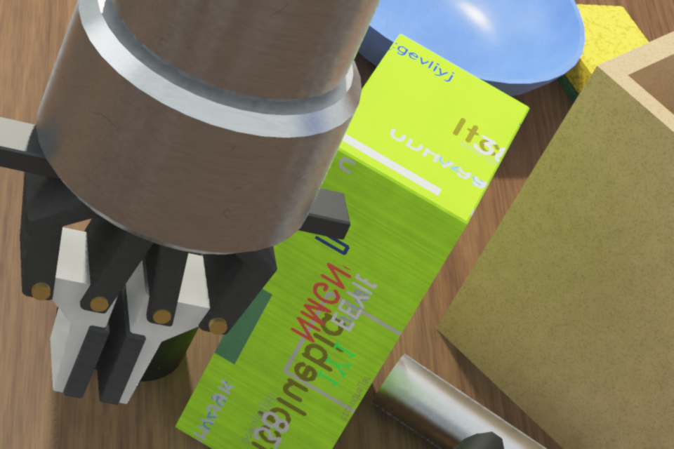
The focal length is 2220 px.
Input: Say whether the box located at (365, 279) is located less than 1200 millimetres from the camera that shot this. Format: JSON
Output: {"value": true}
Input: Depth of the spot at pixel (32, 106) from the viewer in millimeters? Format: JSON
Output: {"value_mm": 1069}
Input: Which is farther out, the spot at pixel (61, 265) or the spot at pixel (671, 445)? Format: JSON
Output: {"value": "spot at pixel (671, 445)"}
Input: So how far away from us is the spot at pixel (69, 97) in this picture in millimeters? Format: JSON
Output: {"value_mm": 514}
